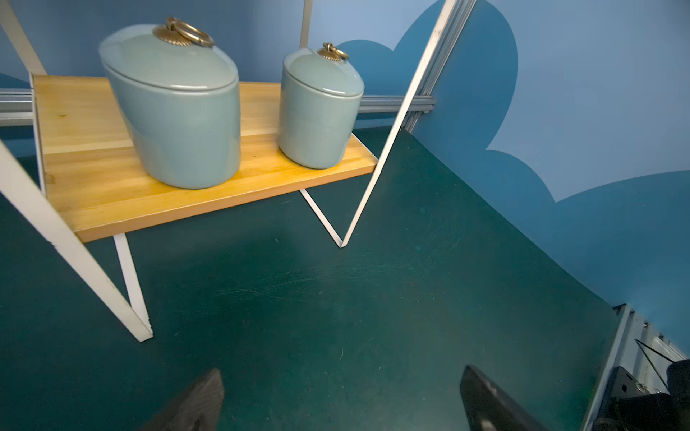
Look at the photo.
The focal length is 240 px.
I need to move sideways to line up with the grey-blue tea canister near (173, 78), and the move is 0.096 m left.
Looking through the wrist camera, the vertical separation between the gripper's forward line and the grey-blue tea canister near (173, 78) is 0.100 m up.
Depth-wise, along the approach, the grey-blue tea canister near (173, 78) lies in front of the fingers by 0.100 m.
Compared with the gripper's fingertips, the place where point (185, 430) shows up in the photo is lower.
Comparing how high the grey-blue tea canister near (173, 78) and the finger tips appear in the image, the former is higher.
